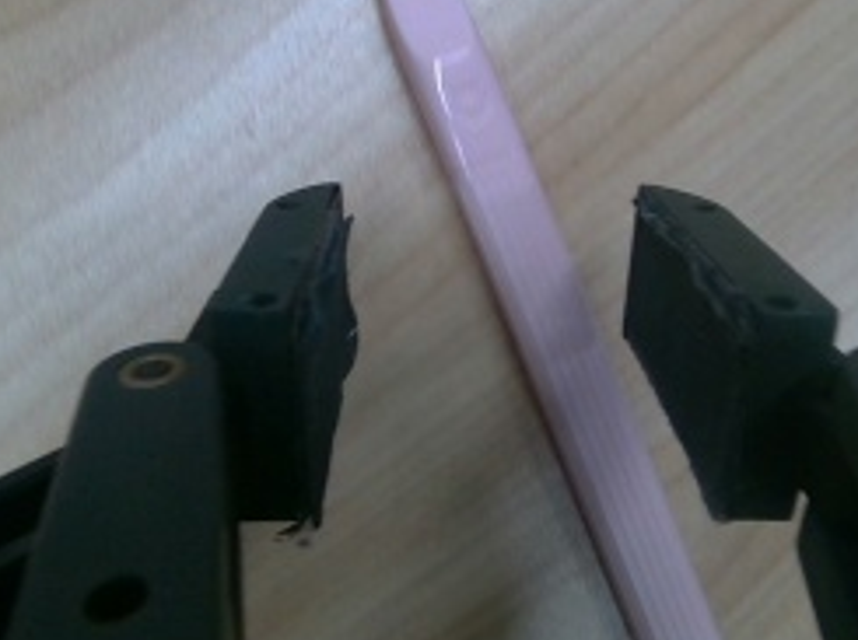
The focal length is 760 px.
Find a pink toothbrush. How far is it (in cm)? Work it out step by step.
Pixel: (432, 33)
Edges: (489, 267), (561, 238)
Size in the image = √((561 - 489)² + (267 - 238)²) = 78 px
Physical size ≈ 1.2 cm
Distance = focal length · physical size / size in the image = 760 · 1.2 / 78 = 11.7 cm
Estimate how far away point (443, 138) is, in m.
0.119
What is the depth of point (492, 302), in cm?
12.2
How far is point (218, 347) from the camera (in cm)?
7.5
